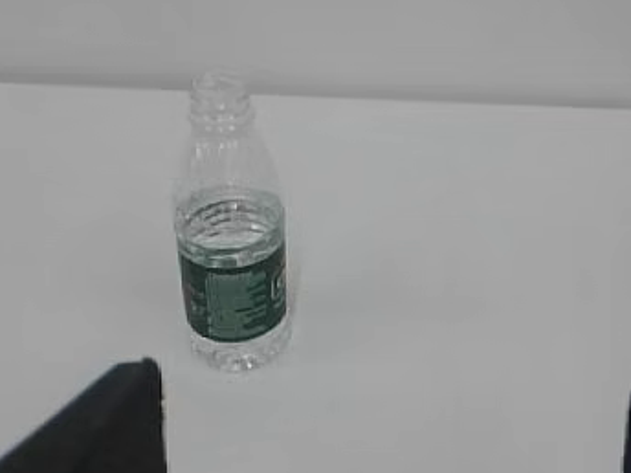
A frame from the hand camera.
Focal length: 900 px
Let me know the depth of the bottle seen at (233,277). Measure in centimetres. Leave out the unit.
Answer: 48.2
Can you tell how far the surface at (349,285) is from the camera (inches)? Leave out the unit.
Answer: 23.0
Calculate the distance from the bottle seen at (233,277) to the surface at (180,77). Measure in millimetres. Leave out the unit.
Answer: 368
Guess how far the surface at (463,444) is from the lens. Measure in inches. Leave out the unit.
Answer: 18.9
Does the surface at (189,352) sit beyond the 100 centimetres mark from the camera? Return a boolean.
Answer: False
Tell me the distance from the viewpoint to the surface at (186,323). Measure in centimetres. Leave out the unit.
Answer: 56.0
